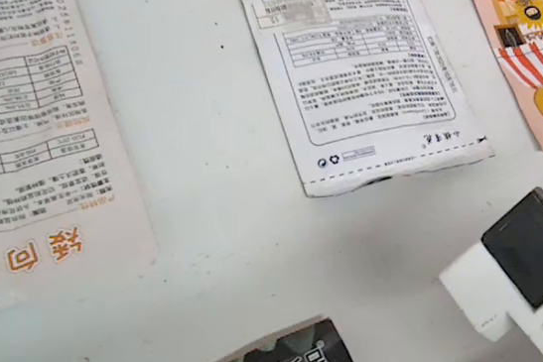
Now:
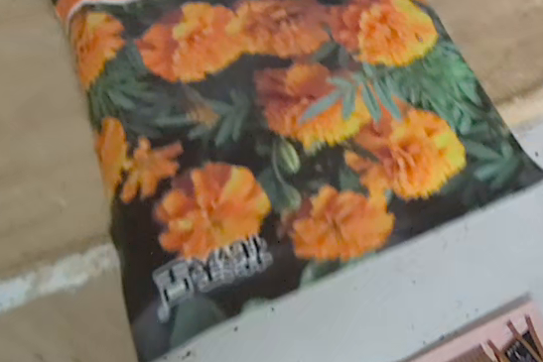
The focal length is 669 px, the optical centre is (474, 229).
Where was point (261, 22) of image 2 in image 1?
out of view
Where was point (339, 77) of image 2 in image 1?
out of view
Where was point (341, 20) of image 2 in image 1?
out of view
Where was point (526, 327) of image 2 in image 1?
out of view
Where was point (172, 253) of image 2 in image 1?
out of view
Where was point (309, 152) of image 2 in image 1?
out of view
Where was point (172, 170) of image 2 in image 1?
out of view
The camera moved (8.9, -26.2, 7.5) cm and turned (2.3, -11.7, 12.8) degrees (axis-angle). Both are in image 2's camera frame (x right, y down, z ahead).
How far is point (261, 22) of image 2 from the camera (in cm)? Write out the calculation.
Match in image 1: out of view, so can't triangulate
Depth ≈ 19.9 cm
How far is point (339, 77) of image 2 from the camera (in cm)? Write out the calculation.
Match in image 1: out of view, so can't triangulate
Depth ≈ 19.2 cm
